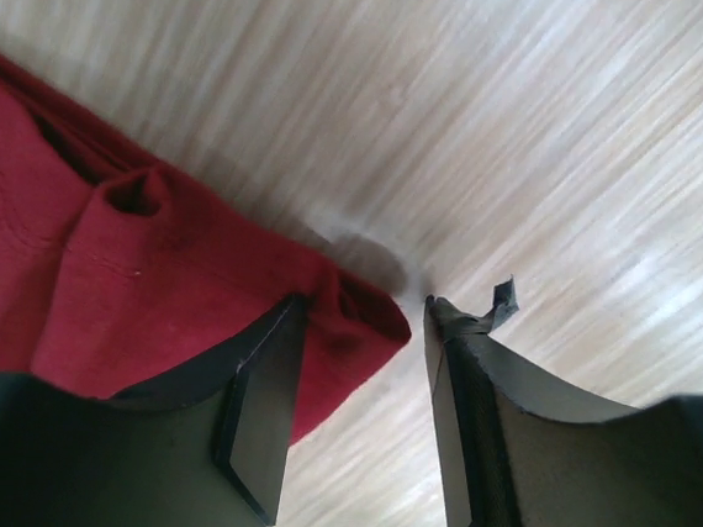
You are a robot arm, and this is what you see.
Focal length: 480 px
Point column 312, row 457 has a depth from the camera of 203 mm.
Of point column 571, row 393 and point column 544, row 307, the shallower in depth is point column 571, row 393.
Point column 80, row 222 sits 126 mm from the camera.
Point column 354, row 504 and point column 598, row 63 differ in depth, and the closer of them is point column 598, row 63.
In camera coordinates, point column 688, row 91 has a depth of 114 mm.
